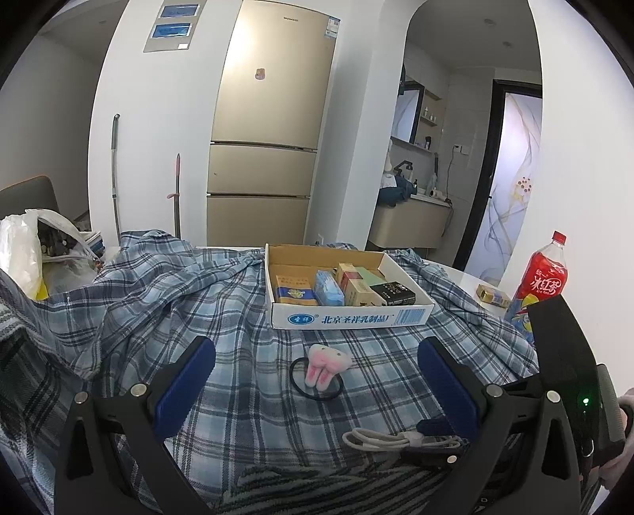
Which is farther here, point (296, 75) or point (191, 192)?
point (191, 192)

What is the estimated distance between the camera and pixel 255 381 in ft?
0.679

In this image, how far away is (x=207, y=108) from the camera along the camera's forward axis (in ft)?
3.884

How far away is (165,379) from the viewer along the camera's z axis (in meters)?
0.065

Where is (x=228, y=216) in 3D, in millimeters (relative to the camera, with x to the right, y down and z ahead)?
(-435, -250, 1117)

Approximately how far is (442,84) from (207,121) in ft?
7.178

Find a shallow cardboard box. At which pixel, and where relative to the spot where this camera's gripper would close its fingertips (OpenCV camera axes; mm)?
(349,317), offset (41, 29, 175)

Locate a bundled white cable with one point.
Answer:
[390,440]

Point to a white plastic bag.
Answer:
[20, 246]

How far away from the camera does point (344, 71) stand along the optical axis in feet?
4.201

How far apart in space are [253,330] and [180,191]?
4.831 feet

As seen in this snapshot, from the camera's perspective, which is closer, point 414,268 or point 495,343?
point 495,343

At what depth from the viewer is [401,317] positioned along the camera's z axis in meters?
0.329

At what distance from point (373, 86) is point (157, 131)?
1.358 m

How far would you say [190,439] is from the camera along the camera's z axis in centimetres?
14.0

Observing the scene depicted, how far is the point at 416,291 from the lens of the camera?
1.253 feet

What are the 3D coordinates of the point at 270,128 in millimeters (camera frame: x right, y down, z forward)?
(-216, -650, 993)

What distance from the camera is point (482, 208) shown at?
1.700m

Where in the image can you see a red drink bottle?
(545, 273)

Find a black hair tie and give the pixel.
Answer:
(295, 380)

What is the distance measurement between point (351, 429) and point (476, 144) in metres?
2.358

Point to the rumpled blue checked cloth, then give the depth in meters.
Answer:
[167,293], 0.280 meters

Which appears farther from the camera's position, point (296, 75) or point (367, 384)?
point (296, 75)
